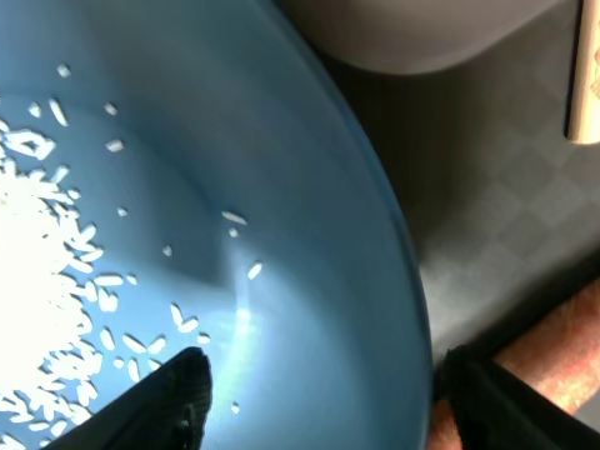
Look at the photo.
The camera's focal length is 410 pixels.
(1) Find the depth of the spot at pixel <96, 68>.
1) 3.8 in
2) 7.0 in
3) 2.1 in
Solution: 1
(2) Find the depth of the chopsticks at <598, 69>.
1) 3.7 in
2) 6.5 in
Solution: 1
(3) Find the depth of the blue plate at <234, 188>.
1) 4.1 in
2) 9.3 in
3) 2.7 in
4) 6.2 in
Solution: 1
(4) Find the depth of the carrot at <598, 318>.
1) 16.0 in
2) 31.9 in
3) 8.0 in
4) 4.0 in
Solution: 4
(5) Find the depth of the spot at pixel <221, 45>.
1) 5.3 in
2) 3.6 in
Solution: 2
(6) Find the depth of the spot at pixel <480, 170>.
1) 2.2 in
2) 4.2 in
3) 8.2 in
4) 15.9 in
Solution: 2
